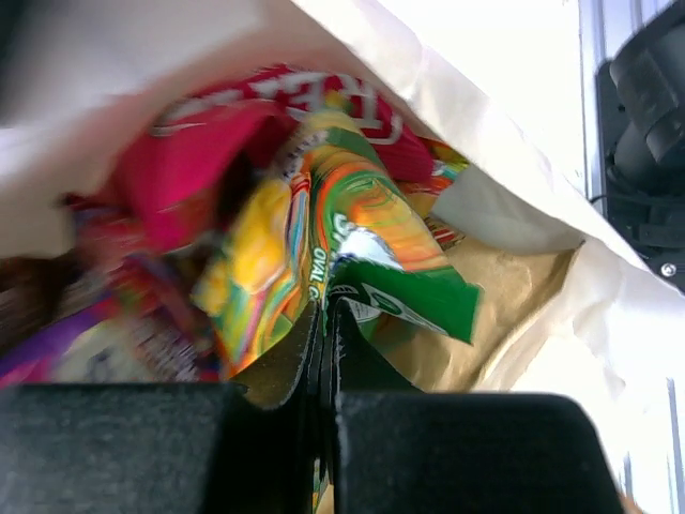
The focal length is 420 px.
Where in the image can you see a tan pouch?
(514, 311)

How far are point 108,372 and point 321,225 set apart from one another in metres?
0.106

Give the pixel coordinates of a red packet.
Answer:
(203, 150)

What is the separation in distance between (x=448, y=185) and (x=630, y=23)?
0.977ft

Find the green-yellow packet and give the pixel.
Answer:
[353, 225]

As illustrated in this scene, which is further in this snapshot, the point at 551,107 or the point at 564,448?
the point at 551,107

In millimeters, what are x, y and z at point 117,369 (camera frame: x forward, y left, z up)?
(168, 94, -44)

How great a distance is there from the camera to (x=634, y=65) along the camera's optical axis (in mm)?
232

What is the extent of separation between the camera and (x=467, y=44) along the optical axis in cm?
40.5

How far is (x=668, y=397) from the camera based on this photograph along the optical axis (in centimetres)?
28.6

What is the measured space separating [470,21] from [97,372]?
0.434 m

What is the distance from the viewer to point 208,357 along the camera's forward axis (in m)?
0.215

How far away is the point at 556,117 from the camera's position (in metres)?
0.363

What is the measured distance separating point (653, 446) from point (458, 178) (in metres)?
0.233

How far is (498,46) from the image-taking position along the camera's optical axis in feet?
1.301

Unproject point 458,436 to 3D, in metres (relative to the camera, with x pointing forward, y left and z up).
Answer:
(0.032, -0.008, -0.013)

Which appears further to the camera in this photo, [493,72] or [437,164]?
[493,72]

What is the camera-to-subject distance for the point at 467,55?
1.318 ft

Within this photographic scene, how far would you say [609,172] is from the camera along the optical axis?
1.096ft

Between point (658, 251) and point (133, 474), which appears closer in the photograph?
point (133, 474)
